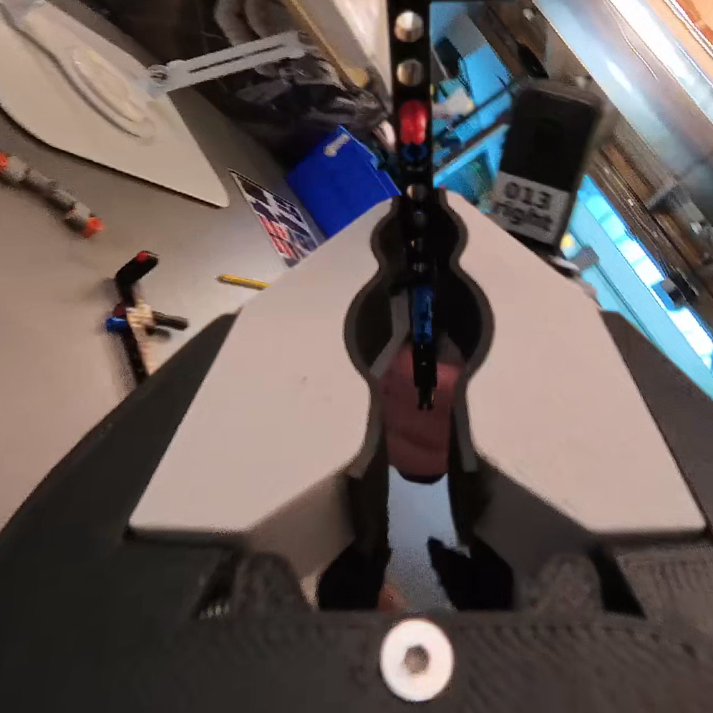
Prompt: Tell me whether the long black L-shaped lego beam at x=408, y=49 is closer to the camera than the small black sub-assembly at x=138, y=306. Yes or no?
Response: Yes.

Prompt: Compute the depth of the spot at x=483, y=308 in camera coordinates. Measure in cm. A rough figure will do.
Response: 9 cm.

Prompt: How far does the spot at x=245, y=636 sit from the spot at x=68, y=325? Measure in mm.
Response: 237 mm.

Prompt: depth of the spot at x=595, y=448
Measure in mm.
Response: 72 mm.

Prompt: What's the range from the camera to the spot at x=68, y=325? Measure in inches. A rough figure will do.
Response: 10 in.

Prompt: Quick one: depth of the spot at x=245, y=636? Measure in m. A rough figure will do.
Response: 0.06 m.

